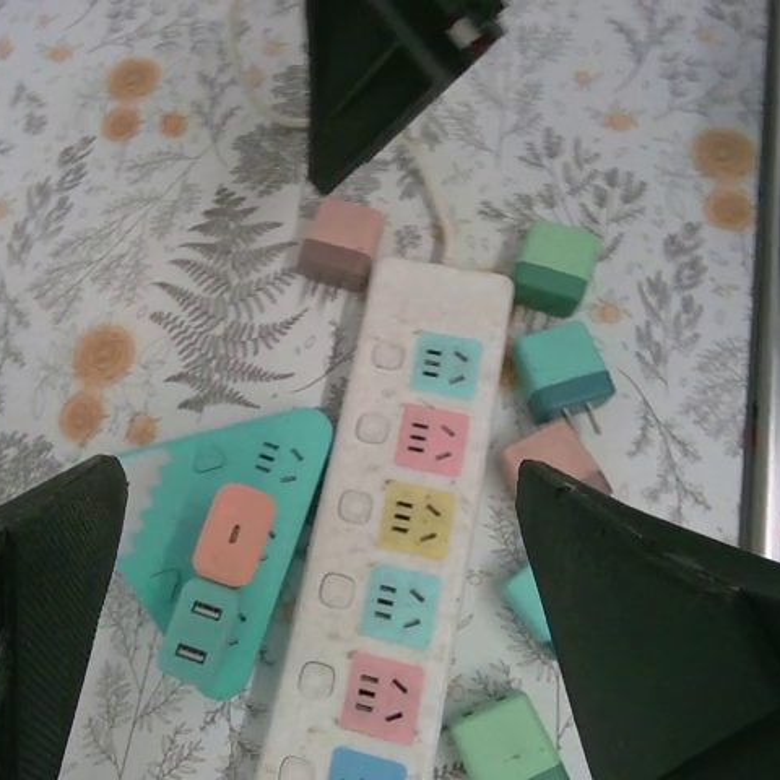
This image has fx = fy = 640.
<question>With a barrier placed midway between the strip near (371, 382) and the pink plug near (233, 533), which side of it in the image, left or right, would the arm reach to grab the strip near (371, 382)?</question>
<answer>right</answer>
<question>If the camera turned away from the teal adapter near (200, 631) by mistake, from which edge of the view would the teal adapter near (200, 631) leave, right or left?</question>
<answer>left</answer>
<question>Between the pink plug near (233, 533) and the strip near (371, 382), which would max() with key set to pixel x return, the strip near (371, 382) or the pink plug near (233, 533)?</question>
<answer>the strip</answer>
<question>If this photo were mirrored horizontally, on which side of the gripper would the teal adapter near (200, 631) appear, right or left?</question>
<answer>right</answer>
